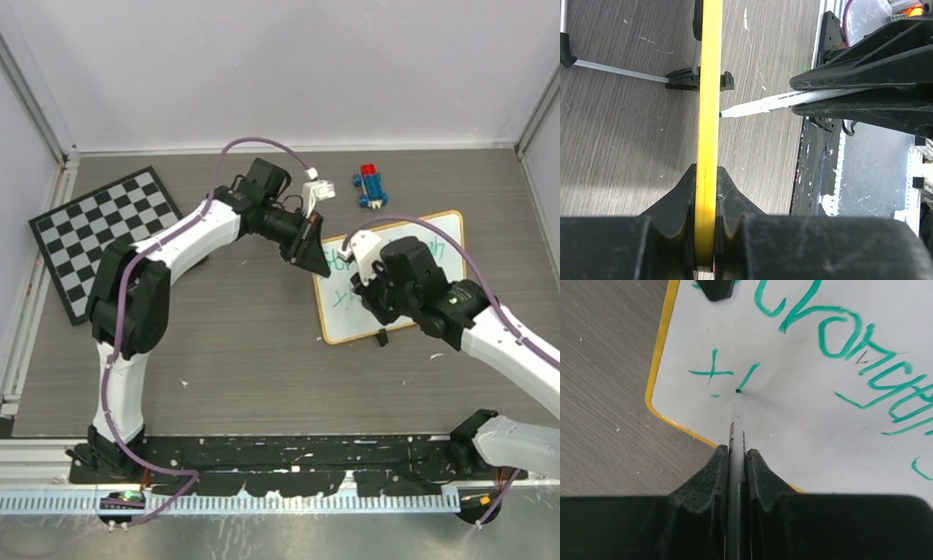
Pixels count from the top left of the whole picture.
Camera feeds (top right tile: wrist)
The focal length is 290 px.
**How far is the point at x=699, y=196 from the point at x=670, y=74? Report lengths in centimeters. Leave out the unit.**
21.6

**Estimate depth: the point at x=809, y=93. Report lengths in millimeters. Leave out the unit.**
192

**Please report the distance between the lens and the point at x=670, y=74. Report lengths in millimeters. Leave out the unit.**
277

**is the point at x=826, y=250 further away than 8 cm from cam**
no

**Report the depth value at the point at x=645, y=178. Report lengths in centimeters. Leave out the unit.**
25.7

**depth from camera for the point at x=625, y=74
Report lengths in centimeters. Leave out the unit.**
24.5

